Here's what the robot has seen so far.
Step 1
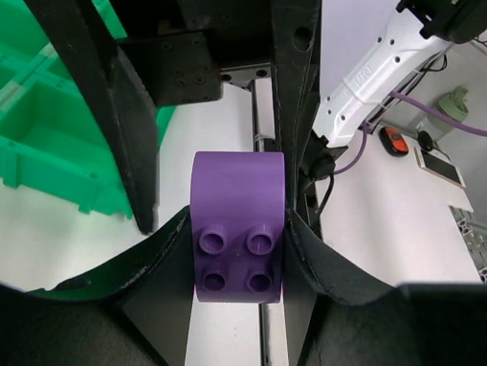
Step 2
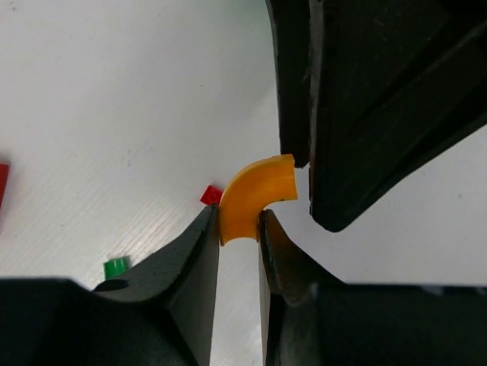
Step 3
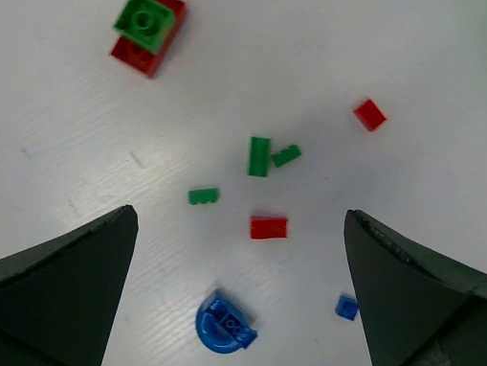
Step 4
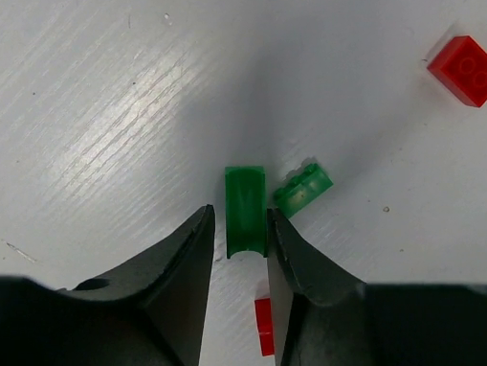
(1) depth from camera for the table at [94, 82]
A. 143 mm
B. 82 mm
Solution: A
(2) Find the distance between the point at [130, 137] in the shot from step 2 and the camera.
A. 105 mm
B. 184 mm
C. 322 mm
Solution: C
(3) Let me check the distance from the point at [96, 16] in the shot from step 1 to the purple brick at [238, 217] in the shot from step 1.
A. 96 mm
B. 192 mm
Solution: A
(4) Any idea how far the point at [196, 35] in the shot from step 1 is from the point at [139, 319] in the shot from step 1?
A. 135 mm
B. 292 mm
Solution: A
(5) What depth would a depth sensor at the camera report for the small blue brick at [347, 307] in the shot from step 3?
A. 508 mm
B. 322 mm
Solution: B
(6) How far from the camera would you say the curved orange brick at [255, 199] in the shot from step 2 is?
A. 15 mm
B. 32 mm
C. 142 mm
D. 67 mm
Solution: C
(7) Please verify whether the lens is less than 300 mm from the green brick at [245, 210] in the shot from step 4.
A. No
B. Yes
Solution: B
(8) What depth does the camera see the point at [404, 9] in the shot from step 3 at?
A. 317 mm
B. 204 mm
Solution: A
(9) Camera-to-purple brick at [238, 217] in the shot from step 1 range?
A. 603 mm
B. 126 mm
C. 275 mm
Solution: B
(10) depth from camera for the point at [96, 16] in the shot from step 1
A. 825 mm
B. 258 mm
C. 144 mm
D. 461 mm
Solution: C
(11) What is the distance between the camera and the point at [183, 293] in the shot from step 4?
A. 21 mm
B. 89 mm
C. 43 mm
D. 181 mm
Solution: B
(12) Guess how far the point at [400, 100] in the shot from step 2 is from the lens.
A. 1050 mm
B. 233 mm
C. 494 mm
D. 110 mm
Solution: D
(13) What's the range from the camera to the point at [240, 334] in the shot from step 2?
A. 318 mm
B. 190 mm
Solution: A
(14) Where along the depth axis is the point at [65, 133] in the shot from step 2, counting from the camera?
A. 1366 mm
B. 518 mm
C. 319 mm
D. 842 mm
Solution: C
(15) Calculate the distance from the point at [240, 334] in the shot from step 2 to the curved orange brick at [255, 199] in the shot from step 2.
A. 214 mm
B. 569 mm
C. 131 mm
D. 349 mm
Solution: A
